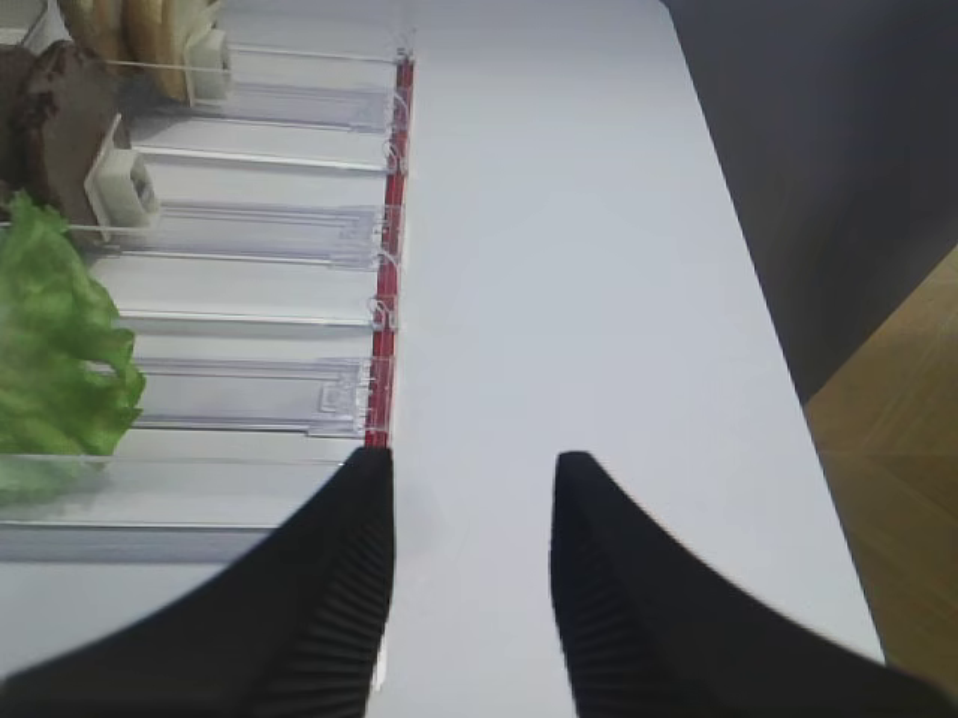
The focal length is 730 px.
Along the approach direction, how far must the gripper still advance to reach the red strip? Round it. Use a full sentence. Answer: The along-axis distance from the fingertips to the red strip works out to 25 cm.
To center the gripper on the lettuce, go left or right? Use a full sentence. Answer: Relative to the gripper, the lettuce is on the left.
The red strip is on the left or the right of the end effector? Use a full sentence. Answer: In this image, the red strip sits on the gripper's left.
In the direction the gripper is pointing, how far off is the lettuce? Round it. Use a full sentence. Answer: The approach-axis offset between the TCP and the lettuce is 14 cm.
